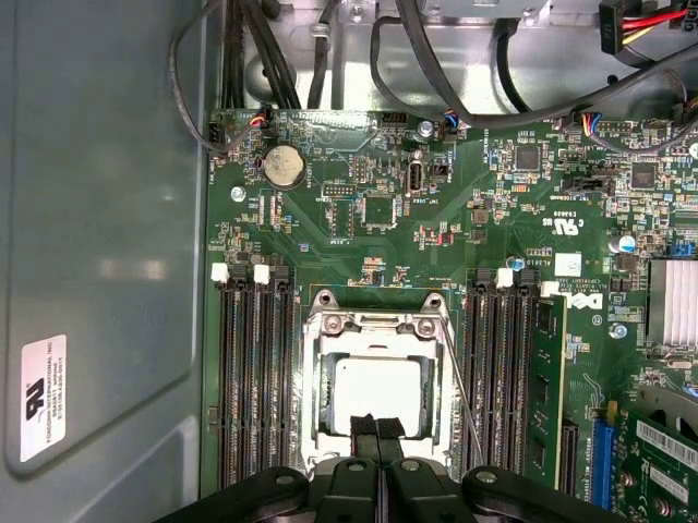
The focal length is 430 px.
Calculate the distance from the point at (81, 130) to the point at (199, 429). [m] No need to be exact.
It comes to 0.16 m.
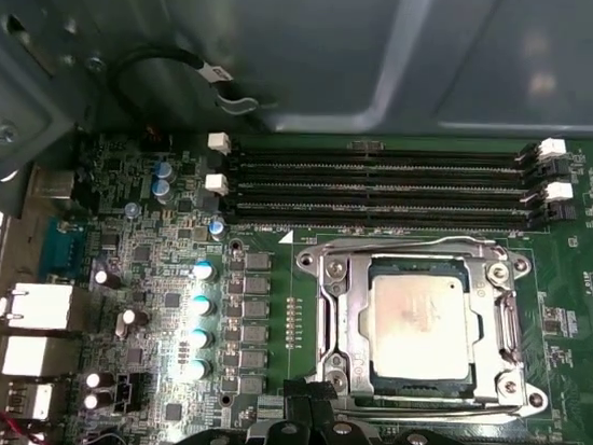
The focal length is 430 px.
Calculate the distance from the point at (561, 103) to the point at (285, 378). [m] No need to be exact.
It comes to 0.17 m.
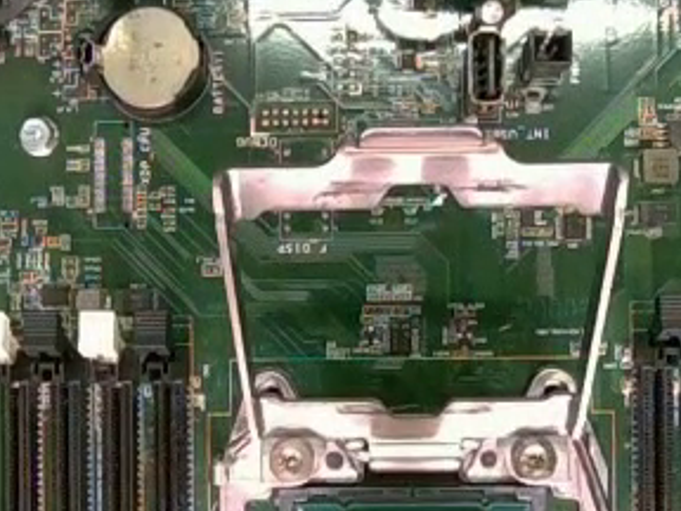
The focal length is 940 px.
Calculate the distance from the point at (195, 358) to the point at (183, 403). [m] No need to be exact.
It comes to 0.01 m.
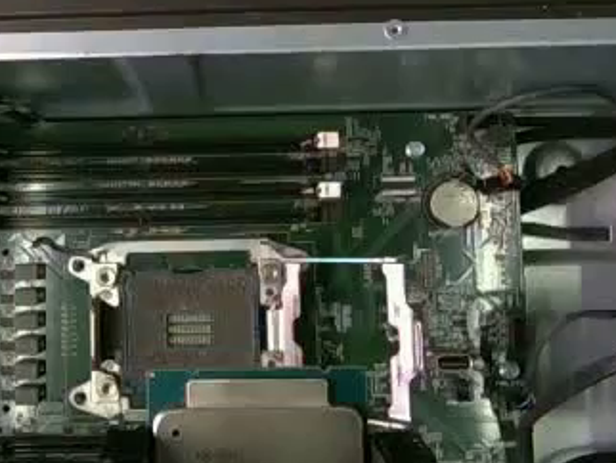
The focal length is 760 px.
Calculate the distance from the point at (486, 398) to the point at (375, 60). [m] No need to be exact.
It comes to 0.17 m.
